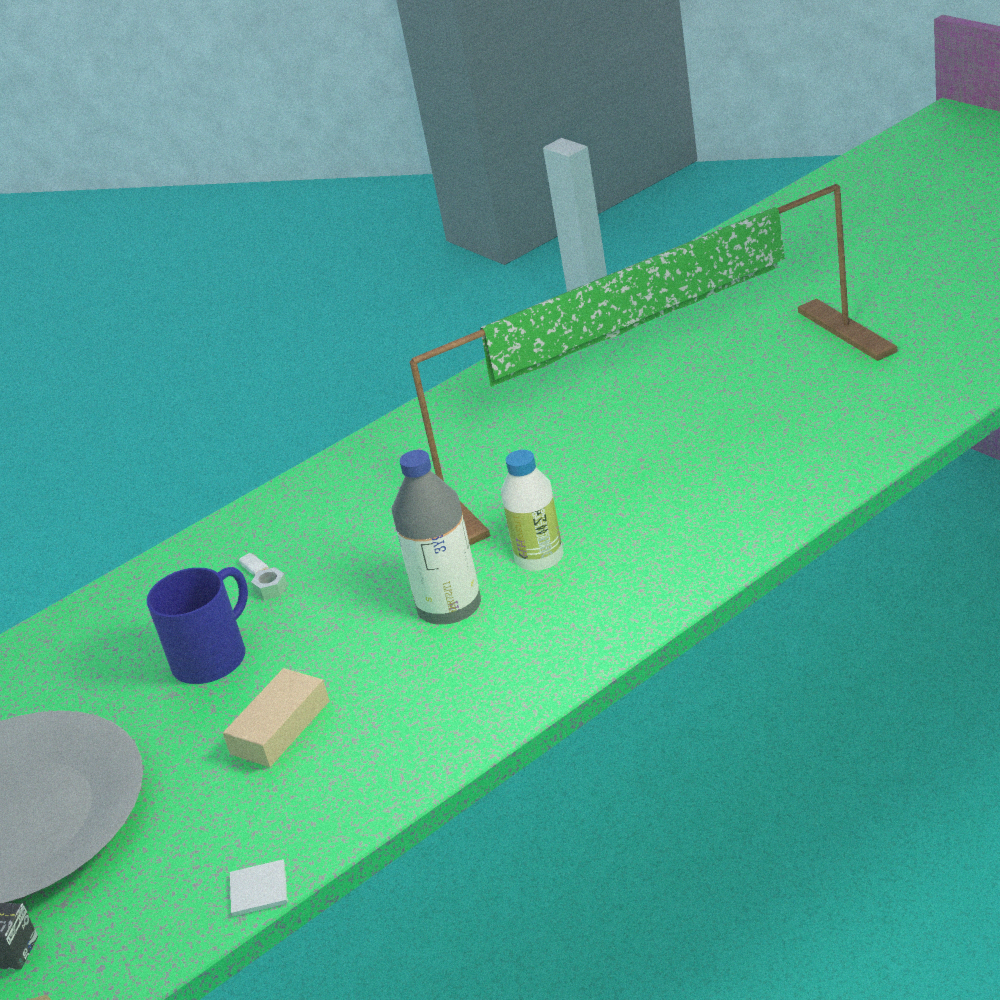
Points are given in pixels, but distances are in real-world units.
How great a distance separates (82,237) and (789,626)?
2373mm

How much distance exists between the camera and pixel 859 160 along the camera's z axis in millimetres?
2534

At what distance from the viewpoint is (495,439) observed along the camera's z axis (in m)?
2.091

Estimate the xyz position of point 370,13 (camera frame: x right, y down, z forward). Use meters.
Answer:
(-0.302, -1.136, 4.084)

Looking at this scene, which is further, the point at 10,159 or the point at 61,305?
the point at 10,159

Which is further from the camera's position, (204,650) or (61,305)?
(61,305)

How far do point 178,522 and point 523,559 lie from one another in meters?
1.489

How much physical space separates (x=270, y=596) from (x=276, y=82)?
262.0 cm

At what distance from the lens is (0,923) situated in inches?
59.57

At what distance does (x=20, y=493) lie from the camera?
339.7cm

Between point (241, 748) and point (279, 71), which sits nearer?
point (241, 748)

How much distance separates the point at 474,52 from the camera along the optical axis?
3568 millimetres

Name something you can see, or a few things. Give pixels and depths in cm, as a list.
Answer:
- USB stick [252,564]: 195.0 cm
- mug [202,631]: 177.1 cm

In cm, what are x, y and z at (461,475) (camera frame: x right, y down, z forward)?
(-4.5, -2.9, 204.0)

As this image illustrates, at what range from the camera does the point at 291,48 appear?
419.0 cm

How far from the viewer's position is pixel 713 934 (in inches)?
87.82

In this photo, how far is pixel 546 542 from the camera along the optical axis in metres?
1.849

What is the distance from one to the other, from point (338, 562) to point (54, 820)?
43.6 centimetres
